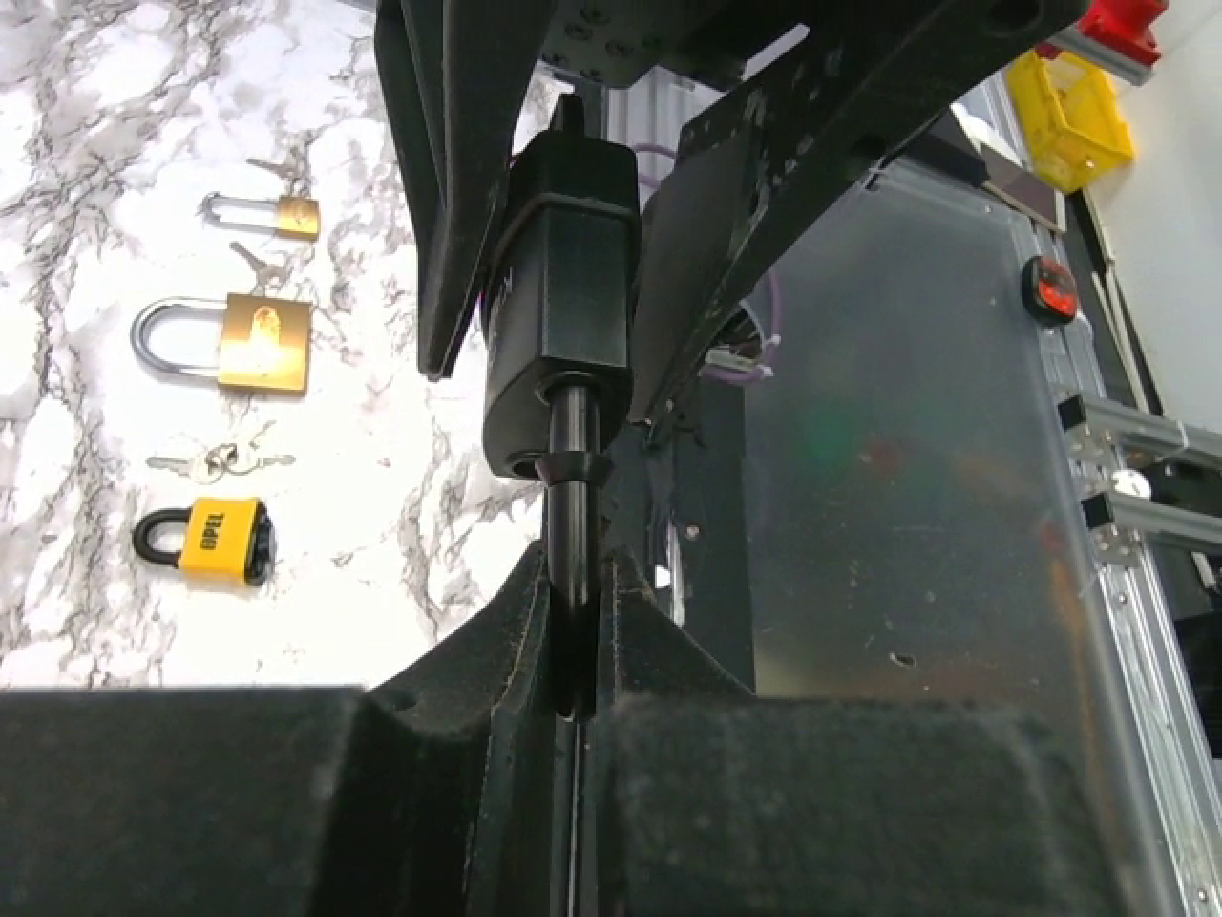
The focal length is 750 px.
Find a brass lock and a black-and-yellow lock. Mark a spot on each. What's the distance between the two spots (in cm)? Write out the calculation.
Brass lock: pixel (264, 333), depth ~ 47.4 cm
Black-and-yellow lock: pixel (231, 535), depth ~ 40.7 cm
Gap across the image ~ 12.4 cm
Depth gap = 47.4 - 40.7 = 6.7 cm
Straight-line distance = sqrt(gap across the image**2 + depth gap**2) = sqrt(12.4**2 + 6.7**2) = 14.1 cm
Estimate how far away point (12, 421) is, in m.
0.415
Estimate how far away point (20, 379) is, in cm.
42.5
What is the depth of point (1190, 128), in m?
2.300
